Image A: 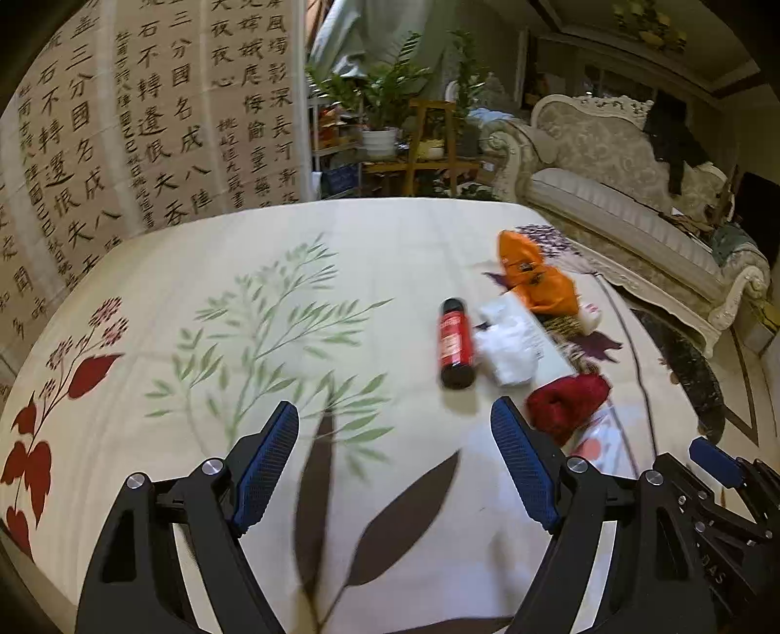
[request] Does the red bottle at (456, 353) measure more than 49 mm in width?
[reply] Nope.
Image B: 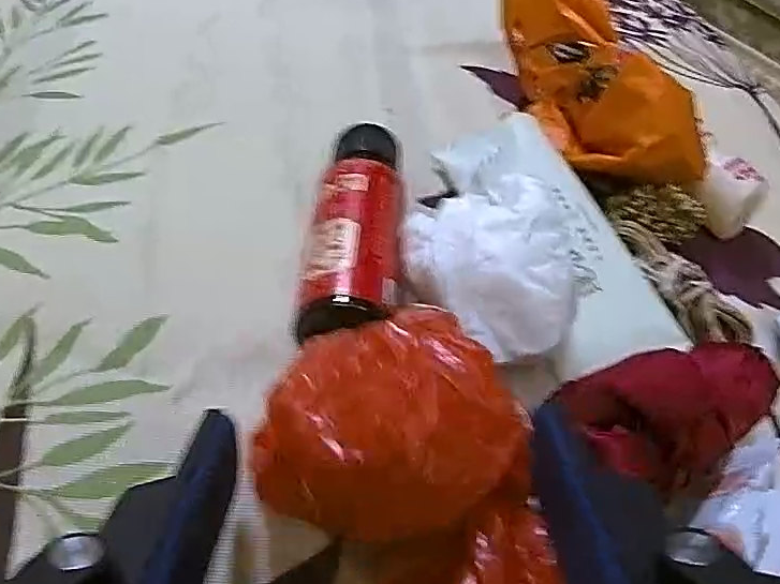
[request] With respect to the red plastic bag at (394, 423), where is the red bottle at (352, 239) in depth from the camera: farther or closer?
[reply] Farther.
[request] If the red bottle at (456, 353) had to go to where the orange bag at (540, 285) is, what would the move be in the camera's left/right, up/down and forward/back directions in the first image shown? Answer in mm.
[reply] 77 mm to the right, then 49 mm up, then 35 mm forward.
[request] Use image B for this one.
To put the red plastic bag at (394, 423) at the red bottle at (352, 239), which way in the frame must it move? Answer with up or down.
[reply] Up.
